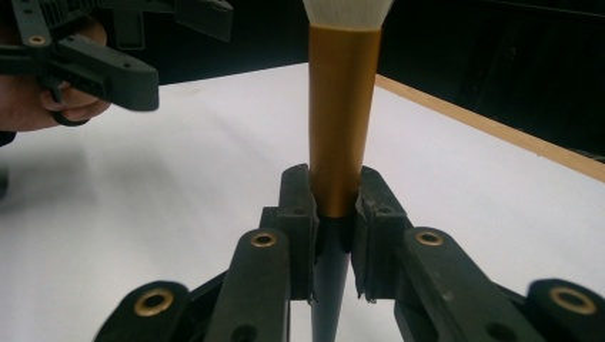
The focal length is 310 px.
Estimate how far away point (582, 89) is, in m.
1.533
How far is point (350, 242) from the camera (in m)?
0.091
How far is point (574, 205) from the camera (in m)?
0.277
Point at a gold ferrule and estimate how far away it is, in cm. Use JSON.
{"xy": [343, 49], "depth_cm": 6.3}
